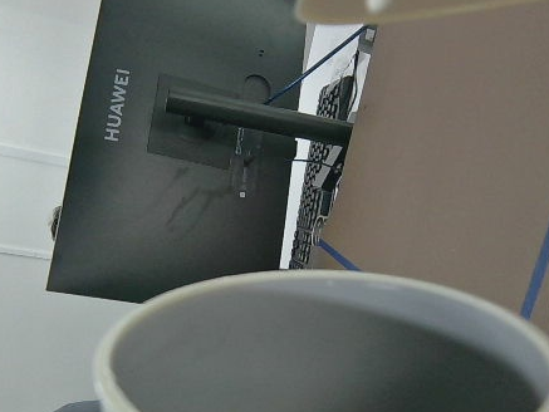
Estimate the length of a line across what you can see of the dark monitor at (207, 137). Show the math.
Physical size ≈ 31.7 cm
Edge pixels: (79, 115), (294, 152)
Size in pixels = sqrt((294 - 79)^2 + (152 - 115)^2) = 218 px
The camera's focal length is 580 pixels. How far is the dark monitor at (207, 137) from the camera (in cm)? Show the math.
Depth = focal length * physical size / size in pixels = 580 * 31.7 / 218 = 84.3 cm
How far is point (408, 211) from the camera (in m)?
0.56
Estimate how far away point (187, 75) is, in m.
0.85
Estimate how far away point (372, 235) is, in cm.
63.4
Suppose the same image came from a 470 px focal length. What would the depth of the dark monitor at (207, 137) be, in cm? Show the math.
Depth = focal length * physical size / size in pixels = 470 * 31.7 / 218 = 68.3 cm
